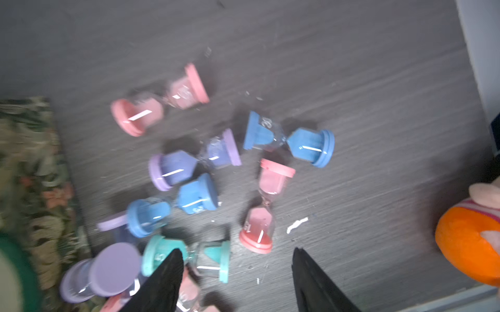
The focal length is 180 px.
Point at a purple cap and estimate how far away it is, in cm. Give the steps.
Position in the image: (115, 269)
Opposite edges: (99, 253), (129, 286)
Size in pixels = sqrt((129 - 99)^2 + (286 - 253)^2) = 45 px
Physical size ≈ 4.3 cm
Depth = focal length * physical size / size in pixels = 180 * 4.3 / 45 = 17.2 cm
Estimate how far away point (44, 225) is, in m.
0.205
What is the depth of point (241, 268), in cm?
24.4
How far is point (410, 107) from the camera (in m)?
0.231
